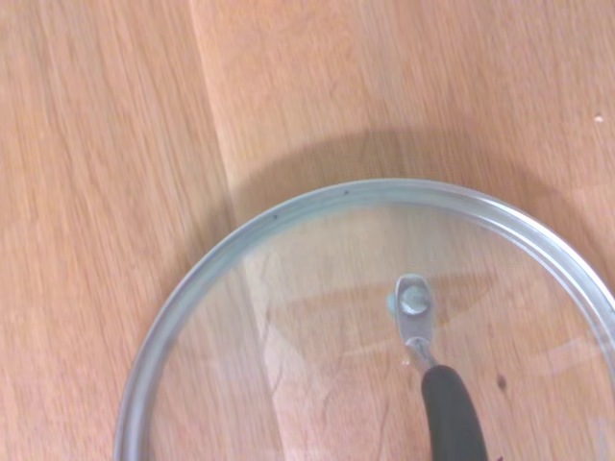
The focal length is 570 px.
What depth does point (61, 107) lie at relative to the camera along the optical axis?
175 mm

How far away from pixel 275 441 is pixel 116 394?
0.165 feet

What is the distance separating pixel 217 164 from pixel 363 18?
0.07 meters

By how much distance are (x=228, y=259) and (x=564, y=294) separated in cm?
10.6

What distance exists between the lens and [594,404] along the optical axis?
0.602 feet

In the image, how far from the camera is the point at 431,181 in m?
0.18

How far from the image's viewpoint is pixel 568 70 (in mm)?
184

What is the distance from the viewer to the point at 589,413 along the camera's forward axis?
0.18 metres

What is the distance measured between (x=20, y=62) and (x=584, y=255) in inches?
7.19

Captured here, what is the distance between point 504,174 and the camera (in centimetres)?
18.1

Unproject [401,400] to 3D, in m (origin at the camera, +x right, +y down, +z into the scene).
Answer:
(0.027, 0.052, 0.181)

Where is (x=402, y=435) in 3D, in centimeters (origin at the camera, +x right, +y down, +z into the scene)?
(2.7, 6.3, 18.2)

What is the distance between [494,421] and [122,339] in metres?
0.12

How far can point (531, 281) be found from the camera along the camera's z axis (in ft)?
0.60

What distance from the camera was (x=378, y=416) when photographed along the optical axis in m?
0.18

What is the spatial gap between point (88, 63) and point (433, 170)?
110 mm

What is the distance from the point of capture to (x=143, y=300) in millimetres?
176

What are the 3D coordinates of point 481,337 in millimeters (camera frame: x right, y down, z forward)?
(52, 33, 182)
